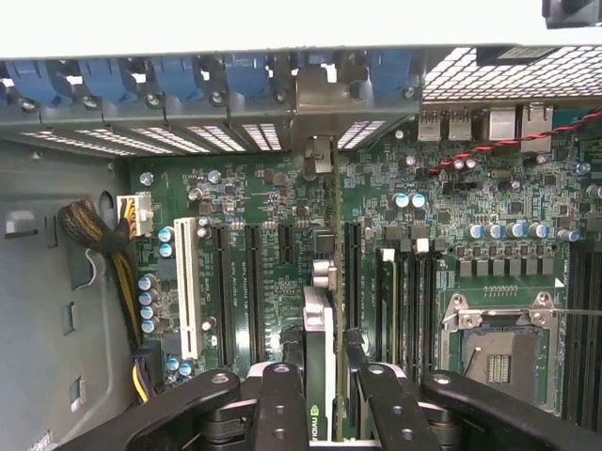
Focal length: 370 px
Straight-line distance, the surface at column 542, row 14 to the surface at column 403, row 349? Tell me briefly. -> Roughly 7.9 in in a straight line.
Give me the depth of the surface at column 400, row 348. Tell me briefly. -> Depth: 9.3 in.
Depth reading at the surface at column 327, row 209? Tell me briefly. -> Approximately 9.1 in.
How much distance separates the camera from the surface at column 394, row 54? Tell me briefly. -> Close to 4.0 in.
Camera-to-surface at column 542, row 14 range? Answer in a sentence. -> It's roughly 3.0 in from the lens.
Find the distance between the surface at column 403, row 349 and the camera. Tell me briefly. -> 9.3 in, roughly.
